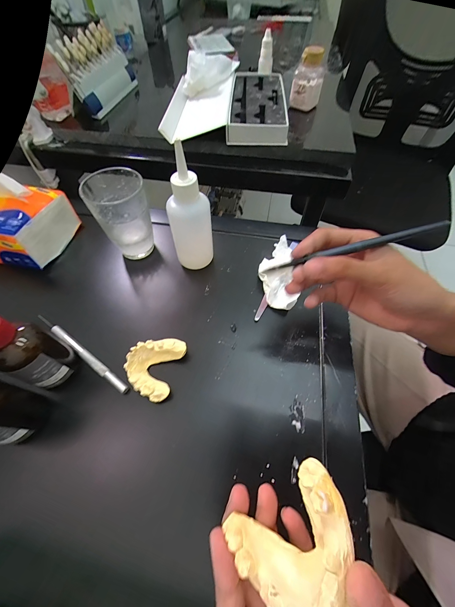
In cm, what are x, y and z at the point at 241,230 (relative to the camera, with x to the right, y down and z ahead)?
(2.1, -10.9, 36.8)

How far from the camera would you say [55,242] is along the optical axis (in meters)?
0.33

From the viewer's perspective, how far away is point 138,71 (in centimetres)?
68.3

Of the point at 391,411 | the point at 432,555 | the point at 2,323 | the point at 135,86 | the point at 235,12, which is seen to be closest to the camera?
the point at 2,323

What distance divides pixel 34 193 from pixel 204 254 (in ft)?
0.74

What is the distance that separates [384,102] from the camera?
85.6 cm

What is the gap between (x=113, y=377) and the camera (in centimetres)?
24.6

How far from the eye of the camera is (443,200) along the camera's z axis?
3.298ft

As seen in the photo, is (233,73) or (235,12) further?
(235,12)

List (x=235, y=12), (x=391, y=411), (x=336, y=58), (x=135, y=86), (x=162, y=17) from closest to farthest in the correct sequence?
1. (x=391, y=411)
2. (x=135, y=86)
3. (x=336, y=58)
4. (x=162, y=17)
5. (x=235, y=12)

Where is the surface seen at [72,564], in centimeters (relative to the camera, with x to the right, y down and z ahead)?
(-13.1, 22.0, 20.9)

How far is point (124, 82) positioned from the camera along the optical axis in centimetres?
47.4

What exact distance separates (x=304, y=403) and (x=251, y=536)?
12.5cm

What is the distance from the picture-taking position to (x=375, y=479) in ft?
1.32

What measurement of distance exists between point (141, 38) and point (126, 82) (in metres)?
0.32

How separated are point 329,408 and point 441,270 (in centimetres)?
168.0

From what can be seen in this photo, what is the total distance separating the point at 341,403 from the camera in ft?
0.78

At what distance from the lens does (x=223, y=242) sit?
35.6 cm

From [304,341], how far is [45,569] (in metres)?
0.30

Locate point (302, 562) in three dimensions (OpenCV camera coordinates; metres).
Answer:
(0.037, 0.127, 0.121)

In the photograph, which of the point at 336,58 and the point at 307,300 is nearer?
the point at 307,300

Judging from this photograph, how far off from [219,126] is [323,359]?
34.0 cm

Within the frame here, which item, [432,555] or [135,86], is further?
[135,86]
